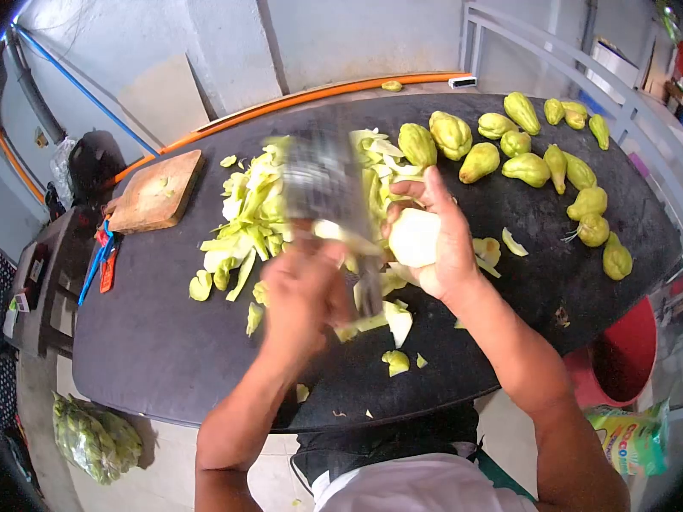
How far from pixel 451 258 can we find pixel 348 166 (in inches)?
5.25

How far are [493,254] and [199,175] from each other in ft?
2.189

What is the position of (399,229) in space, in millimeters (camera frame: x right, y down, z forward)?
(60, -27, 268)

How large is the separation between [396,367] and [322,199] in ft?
0.758

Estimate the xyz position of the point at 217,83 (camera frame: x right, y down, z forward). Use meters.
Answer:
(-0.824, -1.108, 1.298)

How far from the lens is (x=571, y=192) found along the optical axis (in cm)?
42.4

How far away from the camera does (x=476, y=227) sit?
398mm

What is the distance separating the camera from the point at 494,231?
391 millimetres

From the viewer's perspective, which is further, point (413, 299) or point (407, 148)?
point (407, 148)

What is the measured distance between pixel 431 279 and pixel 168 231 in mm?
548

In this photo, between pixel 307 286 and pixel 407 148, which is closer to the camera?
pixel 307 286

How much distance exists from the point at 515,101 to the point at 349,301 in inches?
27.38

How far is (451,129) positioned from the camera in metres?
0.422

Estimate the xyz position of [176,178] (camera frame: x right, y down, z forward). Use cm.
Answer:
(-41.5, -18.8, 54.5)

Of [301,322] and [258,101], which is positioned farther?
[258,101]

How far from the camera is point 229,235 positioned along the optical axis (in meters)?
0.437

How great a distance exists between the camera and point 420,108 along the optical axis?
0.613 m

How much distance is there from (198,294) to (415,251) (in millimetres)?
359

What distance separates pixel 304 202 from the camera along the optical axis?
0.768 feet

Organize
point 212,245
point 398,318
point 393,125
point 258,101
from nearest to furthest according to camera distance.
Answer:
point 398,318
point 212,245
point 393,125
point 258,101

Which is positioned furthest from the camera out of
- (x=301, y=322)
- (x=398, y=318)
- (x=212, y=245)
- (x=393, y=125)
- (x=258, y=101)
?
(x=258, y=101)

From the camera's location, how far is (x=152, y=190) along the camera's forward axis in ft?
1.791

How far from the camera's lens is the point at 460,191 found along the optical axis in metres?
0.441
